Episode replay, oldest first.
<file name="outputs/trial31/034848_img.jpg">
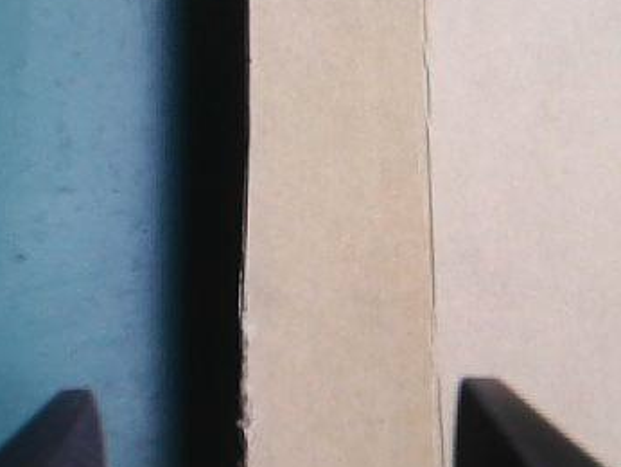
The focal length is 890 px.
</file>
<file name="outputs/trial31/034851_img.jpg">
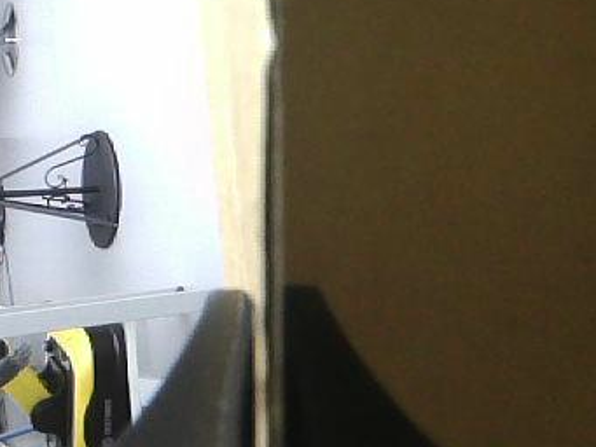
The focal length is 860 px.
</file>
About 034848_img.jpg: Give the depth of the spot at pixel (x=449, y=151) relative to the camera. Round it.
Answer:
34 cm
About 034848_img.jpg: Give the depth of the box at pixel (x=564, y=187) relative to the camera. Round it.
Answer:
36 cm
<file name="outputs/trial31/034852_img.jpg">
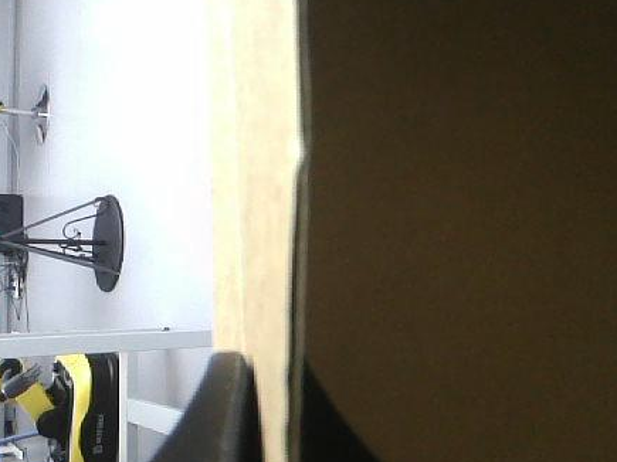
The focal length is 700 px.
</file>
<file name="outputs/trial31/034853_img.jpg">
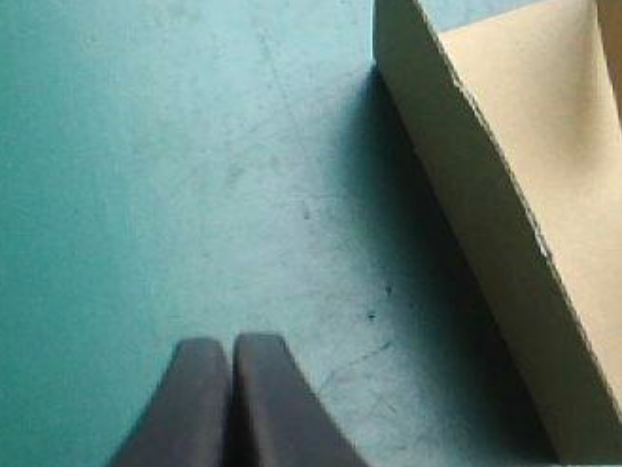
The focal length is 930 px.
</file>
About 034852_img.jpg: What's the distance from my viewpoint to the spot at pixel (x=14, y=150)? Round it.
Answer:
549 cm
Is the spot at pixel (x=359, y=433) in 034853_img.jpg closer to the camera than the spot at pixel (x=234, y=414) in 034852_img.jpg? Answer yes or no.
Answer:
no
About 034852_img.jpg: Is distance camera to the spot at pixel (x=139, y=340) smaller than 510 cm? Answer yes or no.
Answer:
yes
